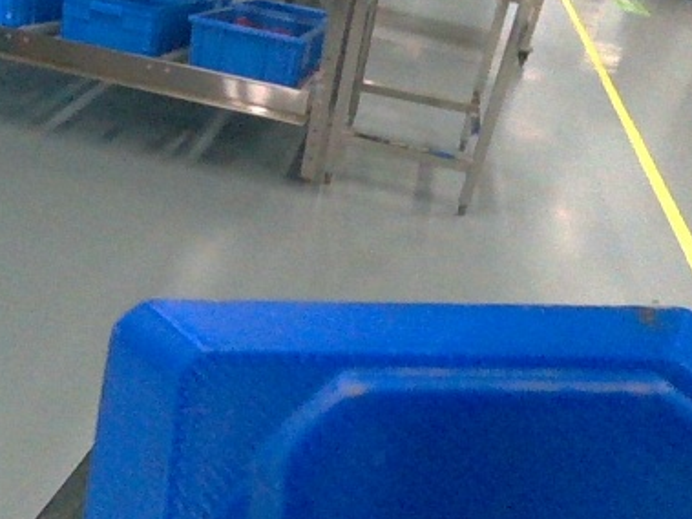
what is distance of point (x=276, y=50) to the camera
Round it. 215 centimetres
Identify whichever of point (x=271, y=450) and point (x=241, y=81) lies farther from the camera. point (x=241, y=81)
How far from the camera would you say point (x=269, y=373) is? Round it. 7 centimetres
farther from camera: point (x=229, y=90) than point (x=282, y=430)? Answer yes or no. yes
